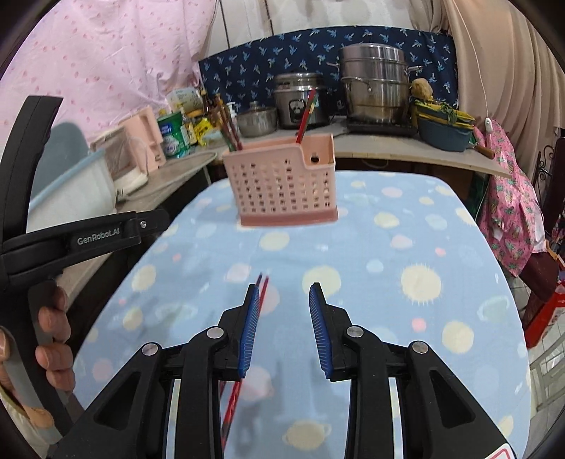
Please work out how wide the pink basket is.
7.0 inches

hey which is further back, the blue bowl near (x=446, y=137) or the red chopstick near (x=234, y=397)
The blue bowl

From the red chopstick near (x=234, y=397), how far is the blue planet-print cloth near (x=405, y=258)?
11.3 inches

